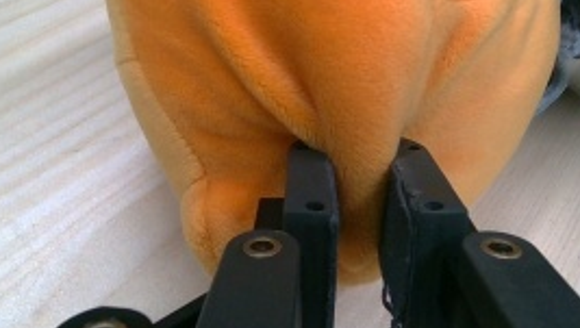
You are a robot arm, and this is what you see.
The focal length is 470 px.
How far into the scene is the surface at 537,51, counting from the camera (metres)? Number only. Answer: 0.112
How far back from the lens is the surface at 372,229 (metres)? Number only. Answer: 0.099
The surface at 192,198 and the surface at 74,250: which is further from the camera? Answer: surface at 74,250
Please report the distance between the lens and the surface at 79,166. Use metres. Number only. Answer: 0.158
